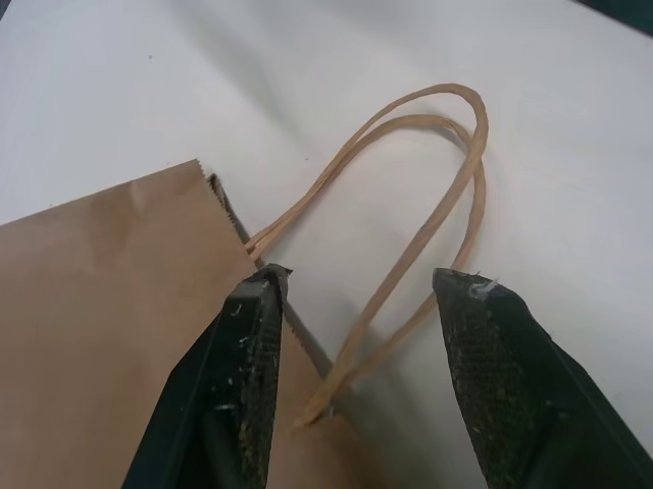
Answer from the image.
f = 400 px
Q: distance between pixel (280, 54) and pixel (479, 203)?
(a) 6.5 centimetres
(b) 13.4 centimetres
b
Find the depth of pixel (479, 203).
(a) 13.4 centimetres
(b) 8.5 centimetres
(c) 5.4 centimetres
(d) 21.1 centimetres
a
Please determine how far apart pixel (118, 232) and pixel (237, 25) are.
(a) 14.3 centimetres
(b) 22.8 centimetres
a
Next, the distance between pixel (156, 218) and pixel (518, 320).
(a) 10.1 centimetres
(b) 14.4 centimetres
b
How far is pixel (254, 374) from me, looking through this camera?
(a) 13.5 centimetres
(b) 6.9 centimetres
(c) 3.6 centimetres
b
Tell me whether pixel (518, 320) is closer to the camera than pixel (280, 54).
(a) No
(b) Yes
b
